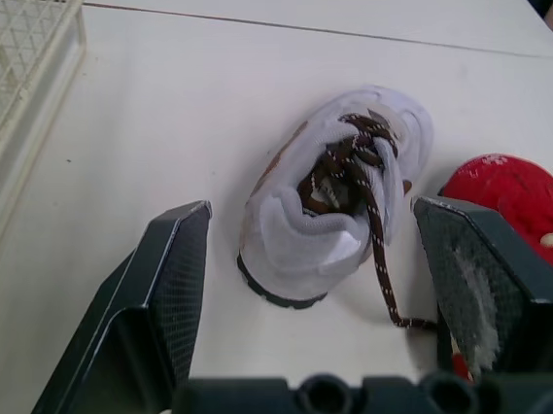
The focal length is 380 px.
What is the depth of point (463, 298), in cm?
7.7
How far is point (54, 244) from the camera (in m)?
0.174
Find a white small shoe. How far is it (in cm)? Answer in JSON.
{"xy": [325, 206], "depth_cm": 15.6}
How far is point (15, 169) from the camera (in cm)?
18.8
